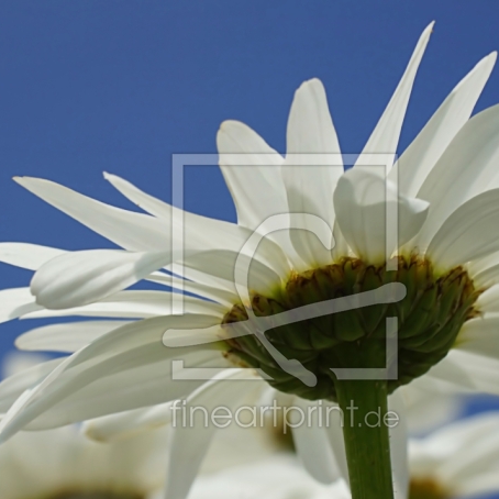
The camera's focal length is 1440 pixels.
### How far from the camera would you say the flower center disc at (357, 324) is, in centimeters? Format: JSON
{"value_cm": 13.6}

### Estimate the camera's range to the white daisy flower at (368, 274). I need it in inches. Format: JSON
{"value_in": 5.4}

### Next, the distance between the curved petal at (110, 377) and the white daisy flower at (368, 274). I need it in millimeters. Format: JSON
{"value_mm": 27}

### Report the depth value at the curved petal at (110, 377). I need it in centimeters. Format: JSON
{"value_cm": 14.1}

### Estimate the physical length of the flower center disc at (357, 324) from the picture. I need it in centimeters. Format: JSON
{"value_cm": 2.4}

